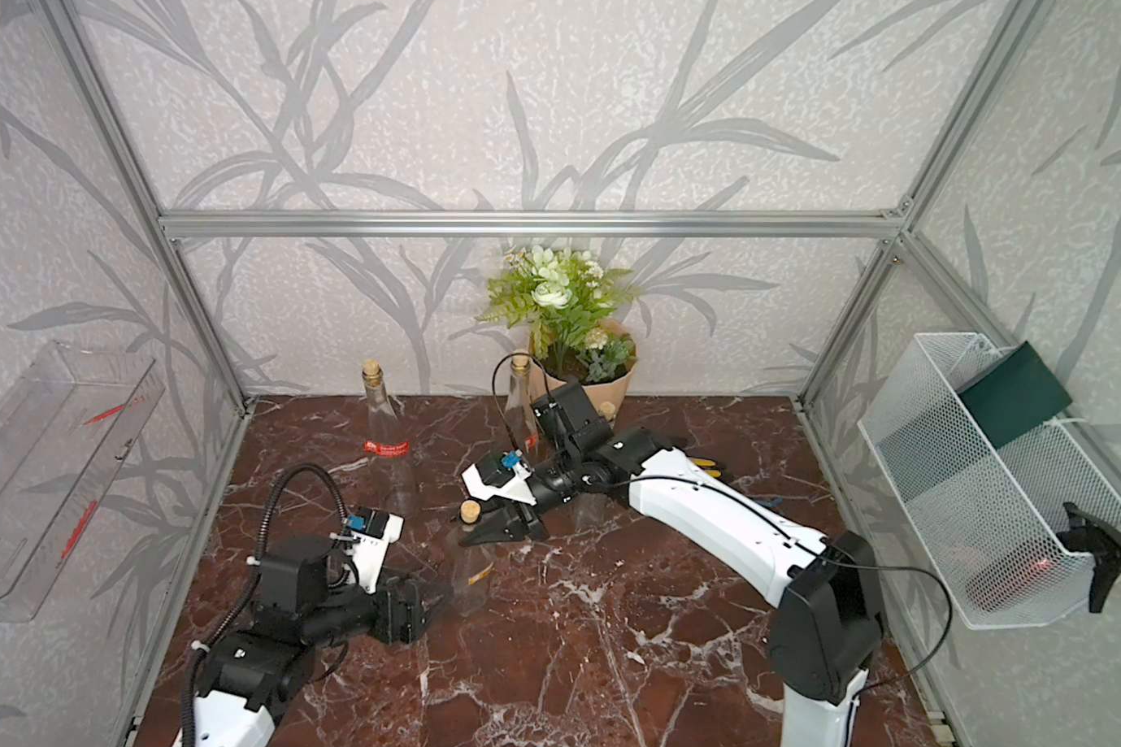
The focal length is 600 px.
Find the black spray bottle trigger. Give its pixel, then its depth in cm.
(1115, 553), 55.2 cm
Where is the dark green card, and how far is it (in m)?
(1010, 399), 0.742 m
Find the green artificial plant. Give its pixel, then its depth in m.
(569, 301), 0.960 m
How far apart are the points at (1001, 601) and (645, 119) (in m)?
0.760
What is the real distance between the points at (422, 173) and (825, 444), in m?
0.930
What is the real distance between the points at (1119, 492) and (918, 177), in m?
0.545
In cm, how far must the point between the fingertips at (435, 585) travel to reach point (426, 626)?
8.0
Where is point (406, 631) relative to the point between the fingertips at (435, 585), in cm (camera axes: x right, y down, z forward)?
-2.2, 3.1, -9.0
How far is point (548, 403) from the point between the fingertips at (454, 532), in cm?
19.6
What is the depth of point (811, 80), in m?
0.829
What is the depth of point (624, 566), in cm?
99.0
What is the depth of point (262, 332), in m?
1.143
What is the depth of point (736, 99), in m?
0.847
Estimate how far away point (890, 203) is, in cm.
95.5
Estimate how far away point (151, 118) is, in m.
0.849
